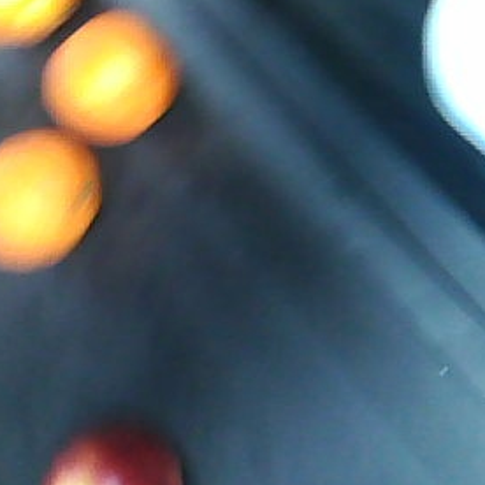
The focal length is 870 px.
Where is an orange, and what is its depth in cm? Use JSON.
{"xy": [111, 78], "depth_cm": 53.0}
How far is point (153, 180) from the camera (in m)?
0.56
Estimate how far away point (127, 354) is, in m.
0.53
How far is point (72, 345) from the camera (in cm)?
54.2
